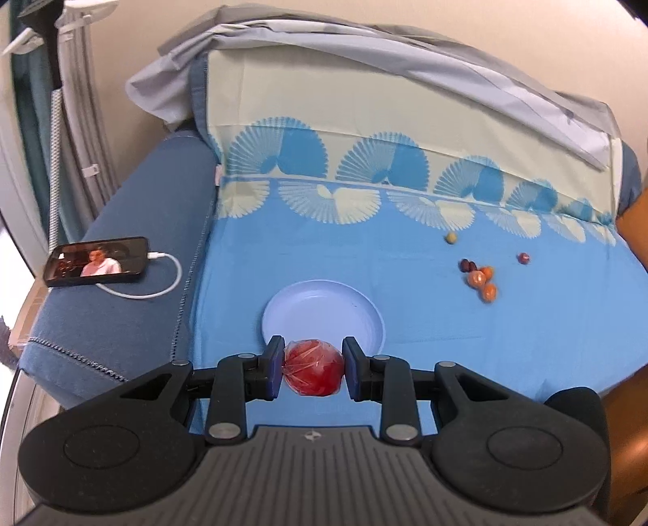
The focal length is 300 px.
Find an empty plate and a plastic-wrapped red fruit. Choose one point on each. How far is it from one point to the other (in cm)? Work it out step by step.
Empty plate: at (324, 312), depth ≈ 53.7 cm
Plastic-wrapped red fruit: at (314, 372), depth ≈ 13.0 cm
Gap across the image ≈ 3.3 cm
Depth gap = 53.7 - 13.0 = 40.7 cm
Straight-line distance = √(gap across the image² + depth gap²) = √(3.3² + 40.7²) = 40.8 cm
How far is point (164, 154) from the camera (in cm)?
61.2
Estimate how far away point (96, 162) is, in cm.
79.1
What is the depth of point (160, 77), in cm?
56.7
